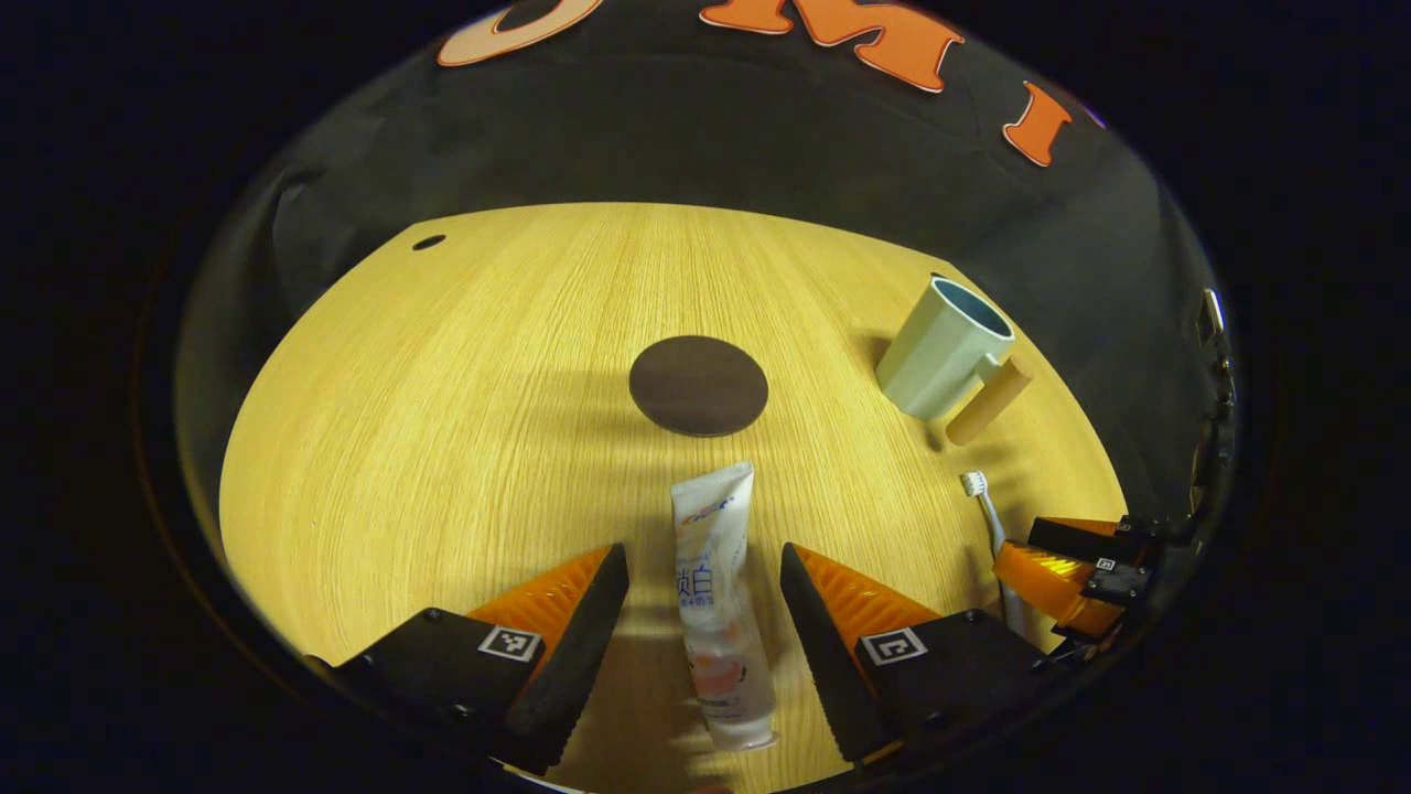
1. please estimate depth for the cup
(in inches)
7.5 inches
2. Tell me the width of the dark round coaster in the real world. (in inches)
3.4 inches
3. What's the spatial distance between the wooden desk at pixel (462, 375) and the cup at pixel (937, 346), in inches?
12.1 inches
